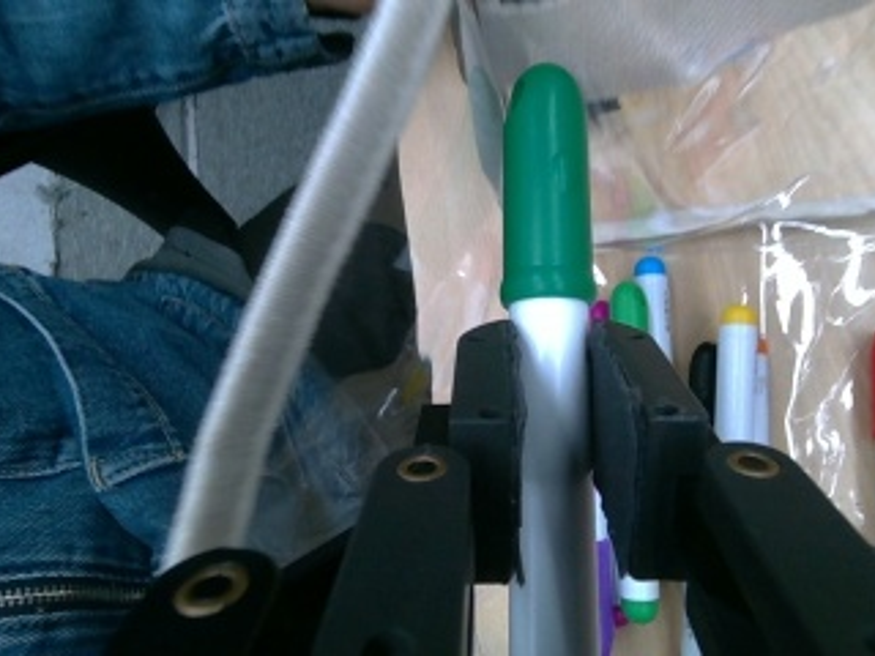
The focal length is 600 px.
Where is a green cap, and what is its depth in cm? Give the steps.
Position in the image: (548, 192)
Opposite edges: (504, 186), (586, 182)
Size in the image = sqrt((586 - 504)**2 + (186 - 182)**2) = 82 px
Real size ~ 1.6 cm
Distance = focal length * real size / size in the image = 600 * 1.6 / 82 = 11.7 cm
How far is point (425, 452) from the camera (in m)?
0.074
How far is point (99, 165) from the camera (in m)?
0.421
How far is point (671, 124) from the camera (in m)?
0.291
